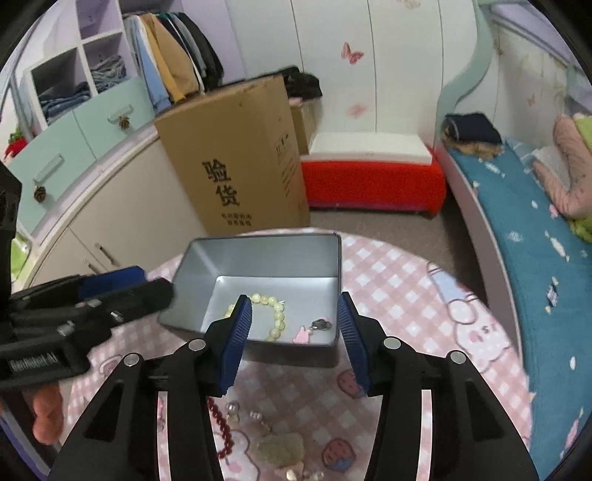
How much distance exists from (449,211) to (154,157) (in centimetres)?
162.1

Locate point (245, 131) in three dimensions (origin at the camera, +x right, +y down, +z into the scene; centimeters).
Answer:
(-14.9, -36.7, 65.4)

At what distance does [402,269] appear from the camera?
0.735 feet

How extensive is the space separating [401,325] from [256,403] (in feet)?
0.487

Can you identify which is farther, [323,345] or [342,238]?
[342,238]

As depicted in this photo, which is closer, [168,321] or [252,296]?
[168,321]

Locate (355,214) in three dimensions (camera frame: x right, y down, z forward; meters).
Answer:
(0.378, -0.188, 1.320)

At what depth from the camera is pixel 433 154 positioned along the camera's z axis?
1094 mm

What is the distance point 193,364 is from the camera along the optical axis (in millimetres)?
65

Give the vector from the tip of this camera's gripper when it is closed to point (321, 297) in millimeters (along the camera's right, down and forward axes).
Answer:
(28, 14, 94)

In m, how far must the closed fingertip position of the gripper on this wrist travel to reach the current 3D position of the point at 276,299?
0.097

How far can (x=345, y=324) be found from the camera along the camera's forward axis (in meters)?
0.102

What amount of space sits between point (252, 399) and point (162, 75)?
1120 mm

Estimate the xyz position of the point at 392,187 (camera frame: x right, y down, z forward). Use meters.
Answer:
(0.524, -0.305, 1.085)

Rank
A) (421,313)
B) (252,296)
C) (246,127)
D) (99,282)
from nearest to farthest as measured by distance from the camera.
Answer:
1. (99,282)
2. (421,313)
3. (252,296)
4. (246,127)

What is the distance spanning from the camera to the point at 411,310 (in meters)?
0.192

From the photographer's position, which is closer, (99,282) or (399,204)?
(99,282)

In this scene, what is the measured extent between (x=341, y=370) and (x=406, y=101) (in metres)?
1.405

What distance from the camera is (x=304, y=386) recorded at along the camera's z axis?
168mm

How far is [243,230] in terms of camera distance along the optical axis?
103.9cm

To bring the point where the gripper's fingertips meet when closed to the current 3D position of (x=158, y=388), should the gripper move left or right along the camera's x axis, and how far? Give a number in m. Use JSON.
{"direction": "left", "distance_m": 0.050}

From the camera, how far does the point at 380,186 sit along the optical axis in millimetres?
1102

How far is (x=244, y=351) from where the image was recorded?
162 mm

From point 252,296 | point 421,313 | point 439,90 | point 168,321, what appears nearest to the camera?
point 168,321

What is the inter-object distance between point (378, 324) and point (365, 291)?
13.5 cm

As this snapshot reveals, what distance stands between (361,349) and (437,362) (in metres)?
0.032

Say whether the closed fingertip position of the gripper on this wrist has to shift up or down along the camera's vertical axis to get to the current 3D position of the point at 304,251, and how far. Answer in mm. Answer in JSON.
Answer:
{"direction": "up", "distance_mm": 32}
